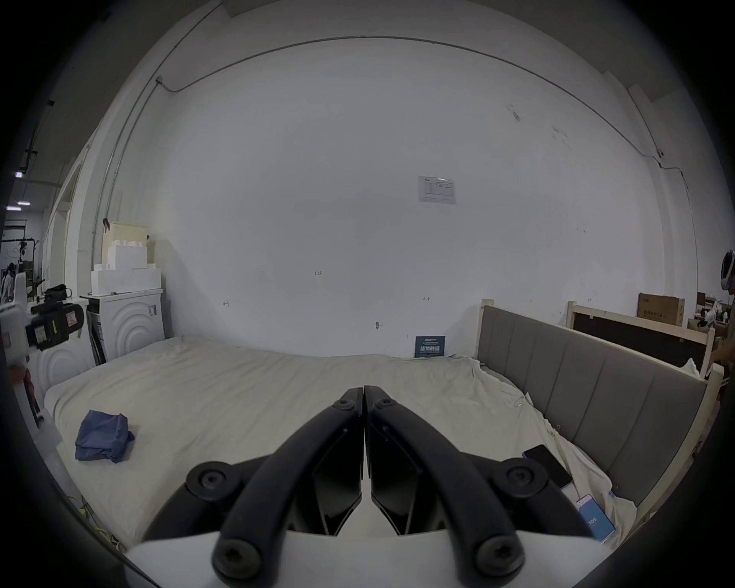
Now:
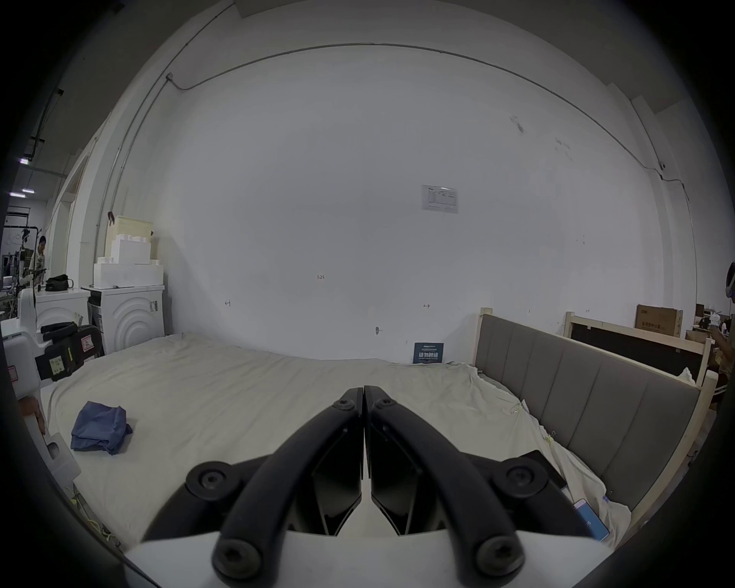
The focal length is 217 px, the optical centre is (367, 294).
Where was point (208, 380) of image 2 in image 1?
[208, 382]
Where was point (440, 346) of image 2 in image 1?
[441, 339]
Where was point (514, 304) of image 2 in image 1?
[515, 295]
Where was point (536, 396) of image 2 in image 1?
[540, 389]
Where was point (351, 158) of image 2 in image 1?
[345, 152]
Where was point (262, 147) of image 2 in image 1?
[254, 145]
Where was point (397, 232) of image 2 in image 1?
[394, 225]
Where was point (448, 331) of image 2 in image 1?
[450, 323]
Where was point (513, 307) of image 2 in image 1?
[514, 297]
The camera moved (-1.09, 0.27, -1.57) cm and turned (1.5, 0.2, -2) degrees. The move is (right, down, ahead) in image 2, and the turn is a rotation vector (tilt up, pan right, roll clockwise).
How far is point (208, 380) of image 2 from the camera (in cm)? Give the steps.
Same point in image 1: (208, 382)
Lens distortion: too large to triangulate
Estimated depth ≈ 70.2 cm
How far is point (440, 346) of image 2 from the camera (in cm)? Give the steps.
Same point in image 1: (441, 339)
Lens distortion: small
Without the rotation = (441, 339) rotated by (-1.5, -0.2, 2) degrees = (439, 347)
Shift in x = 439 - 440 = -1 px, too small to triangulate
Estimated depth ≈ 121.4 cm
